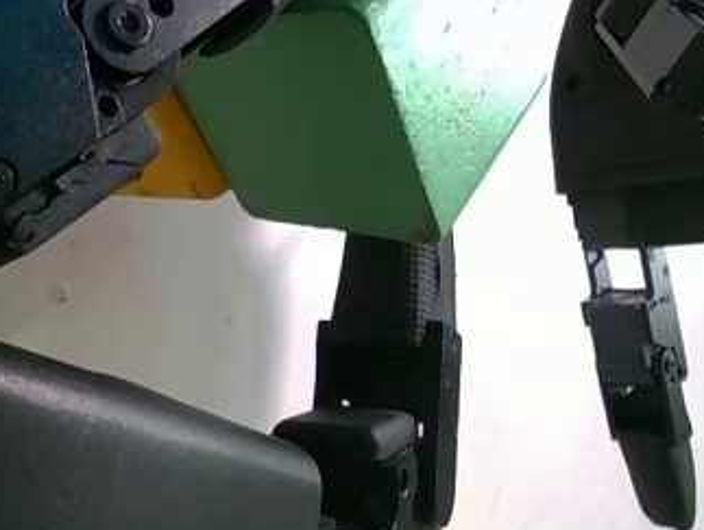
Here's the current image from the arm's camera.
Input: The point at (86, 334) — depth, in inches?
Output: about 10.5 inches
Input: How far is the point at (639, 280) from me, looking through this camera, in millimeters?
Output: about 307 millimeters
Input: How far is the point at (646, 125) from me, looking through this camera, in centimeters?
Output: about 26.6 centimeters
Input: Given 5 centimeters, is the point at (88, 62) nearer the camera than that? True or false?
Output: false
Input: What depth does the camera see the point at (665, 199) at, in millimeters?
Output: about 272 millimeters
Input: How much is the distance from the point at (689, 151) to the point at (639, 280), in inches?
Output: about 2.4 inches
